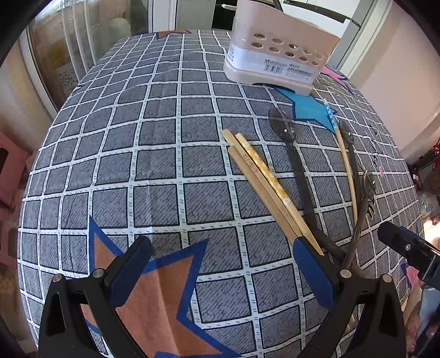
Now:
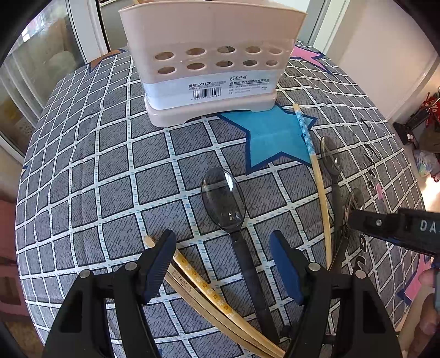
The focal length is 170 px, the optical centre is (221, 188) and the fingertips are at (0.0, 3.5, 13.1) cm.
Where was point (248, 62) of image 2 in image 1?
[302, 58]
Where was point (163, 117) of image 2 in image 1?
[241, 74]
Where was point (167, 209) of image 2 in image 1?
[241, 120]
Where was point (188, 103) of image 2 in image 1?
[259, 72]
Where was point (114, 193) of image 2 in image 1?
[195, 104]
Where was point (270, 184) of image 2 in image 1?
[308, 131]
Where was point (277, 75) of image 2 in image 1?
[315, 75]
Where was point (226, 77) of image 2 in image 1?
[288, 63]
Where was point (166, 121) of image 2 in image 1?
[241, 78]
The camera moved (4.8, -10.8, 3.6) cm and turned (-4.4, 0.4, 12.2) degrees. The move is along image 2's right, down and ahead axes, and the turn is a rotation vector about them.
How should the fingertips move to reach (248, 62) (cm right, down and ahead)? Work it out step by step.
Same point in image 1: (302, 58)
Lens distortion: too large to triangulate
Estimated depth ≈ 11.9 cm
Right of the camera ≈ 2.4 cm
Down from the camera ≈ -11.2 cm
From the fingertips = (right, down, depth) - fingertips = (2.4, -11.2, 11.9) - (0.0, 3.5, 13.1) = (2.4, -14.7, -1.2) cm
Is that point where the fingertips would close? no
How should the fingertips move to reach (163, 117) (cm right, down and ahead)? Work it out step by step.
Same point in image 1: (241, 74)
Lens distortion: too large to triangulate
Estimated depth ≈ 15.4 cm
Right of the camera ≈ -5.9 cm
Down from the camera ≈ -7.2 cm
From the fingertips = (right, down, depth) - fingertips = (-5.9, -7.2, 15.4) - (0.0, 3.5, 13.1) = (-5.9, -10.7, 2.3) cm
Is that point where the fingertips would close? no
